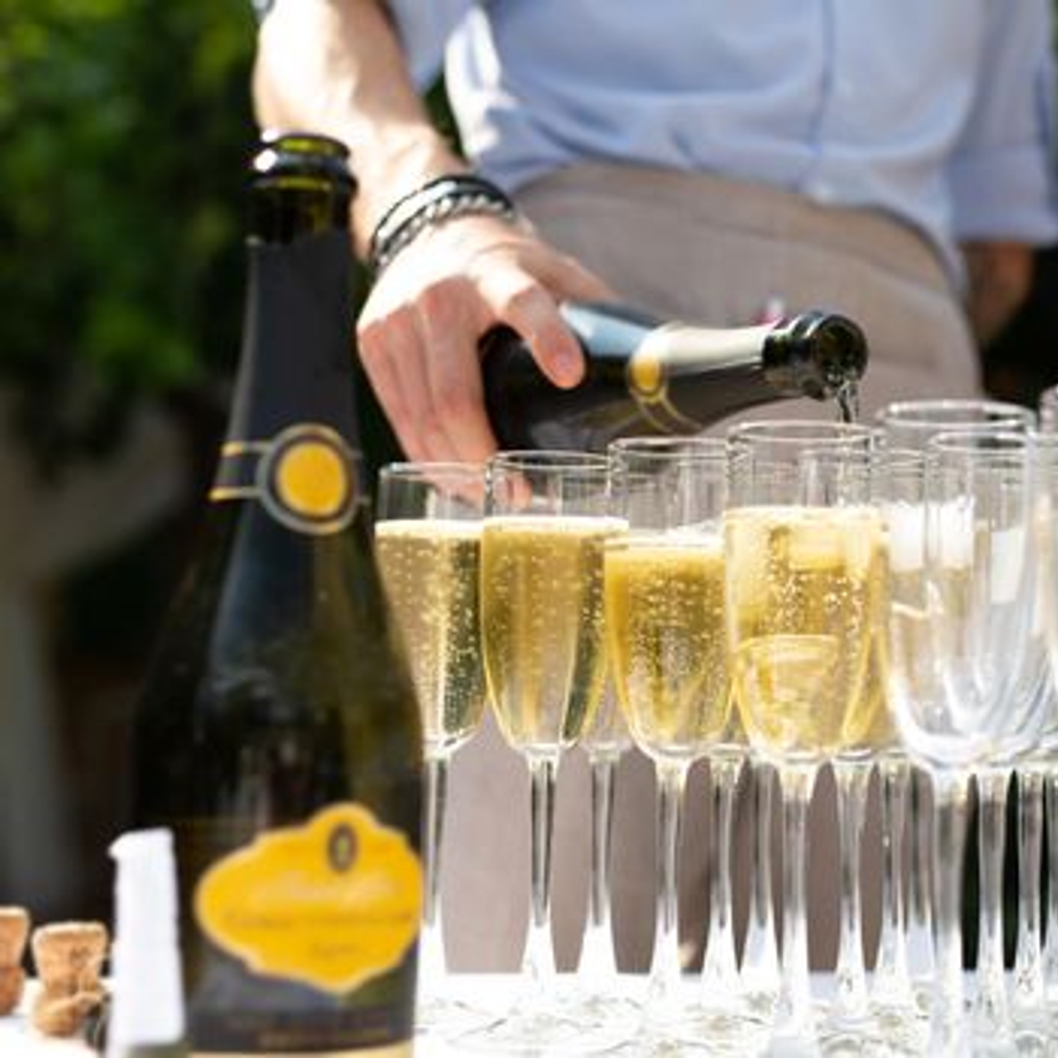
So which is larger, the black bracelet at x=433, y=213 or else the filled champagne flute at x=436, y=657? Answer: The filled champagne flute
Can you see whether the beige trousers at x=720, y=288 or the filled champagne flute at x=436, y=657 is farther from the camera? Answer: The beige trousers
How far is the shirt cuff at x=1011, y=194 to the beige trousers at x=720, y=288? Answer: About 43 cm
